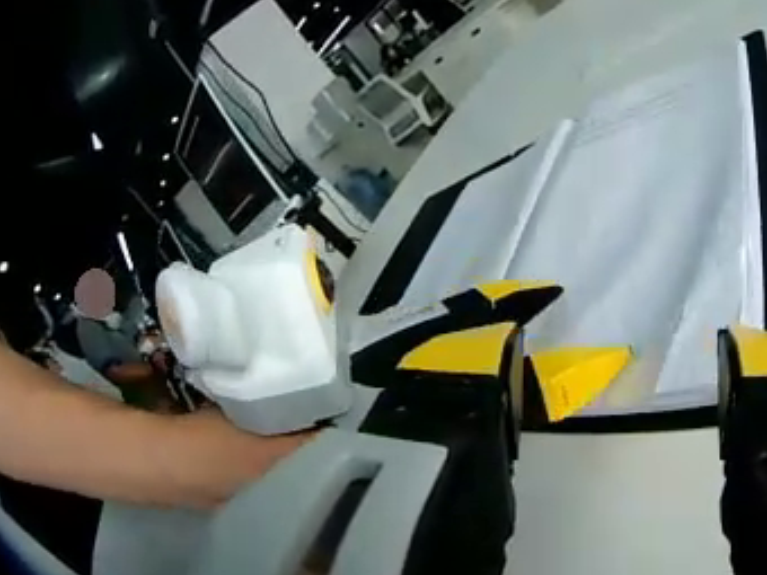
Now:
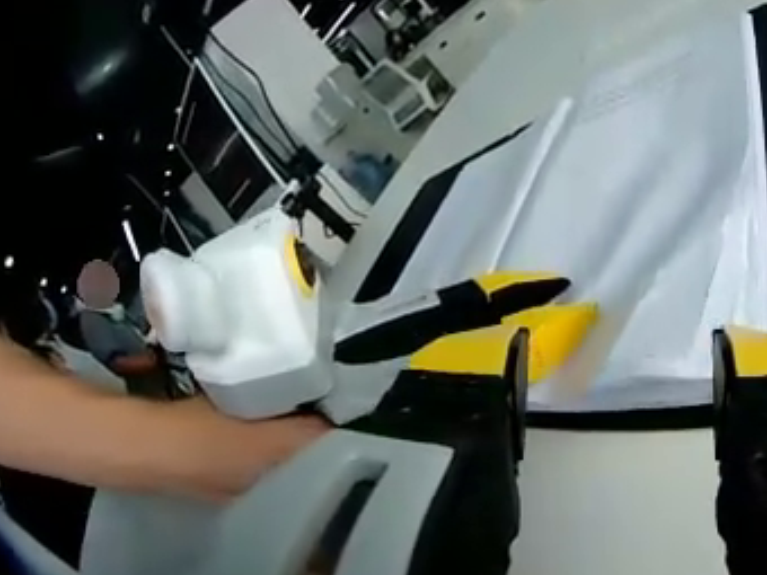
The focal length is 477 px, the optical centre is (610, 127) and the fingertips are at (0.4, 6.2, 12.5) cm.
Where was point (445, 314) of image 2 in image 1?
[451, 323]
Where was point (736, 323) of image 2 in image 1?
[741, 323]
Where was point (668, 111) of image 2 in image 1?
[666, 135]
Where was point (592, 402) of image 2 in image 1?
[596, 407]
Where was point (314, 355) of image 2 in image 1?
[335, 372]
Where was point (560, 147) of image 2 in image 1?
[562, 168]
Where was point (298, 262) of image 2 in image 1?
[320, 279]
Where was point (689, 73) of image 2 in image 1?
[685, 100]
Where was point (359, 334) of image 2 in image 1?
[371, 346]
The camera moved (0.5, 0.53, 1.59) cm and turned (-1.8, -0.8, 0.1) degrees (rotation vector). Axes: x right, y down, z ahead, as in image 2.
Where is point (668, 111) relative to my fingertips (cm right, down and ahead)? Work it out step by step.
In image 1: (666, 135)
Lens distortion: small
With the camera's turn undone = (666, 135) rotated by (1.8, 0.8, -0.1) degrees = (673, 120)
Disparity in y = 120 - 111 = 9 px, too small to triangulate
Estimated depth ≈ 32.4 cm
Right of the camera = (x - centre x) × depth / focal length = (668 - 610) × 32.4 / 477 = 3.9 cm
Down from the camera = (y - centre y) × depth / focal length = (111 - 127) × 32.4 / 477 = -1.1 cm
From the fingertips = (right, down, depth) - fingertips = (3.9, -1.1, 32.4) - (0.4, 6.2, 12.5) = (3.5, -7.3, 19.9) cm
If I closed now, would that point be between the fingertips? no
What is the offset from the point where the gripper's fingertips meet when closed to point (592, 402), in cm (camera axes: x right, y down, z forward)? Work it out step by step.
In image 1: (596, 407)
Lens distortion: too large to triangulate
Estimated depth ≈ 17.7 cm
Right of the camera ≈ -0.8 cm
Down from the camera ≈ 11.6 cm
From the fingertips = (right, down, depth) - fingertips = (-0.8, 11.6, 17.7) - (0.4, 6.2, 12.5) = (-1.2, 5.4, 5.2) cm
If I closed now, would that point be between the fingertips? no
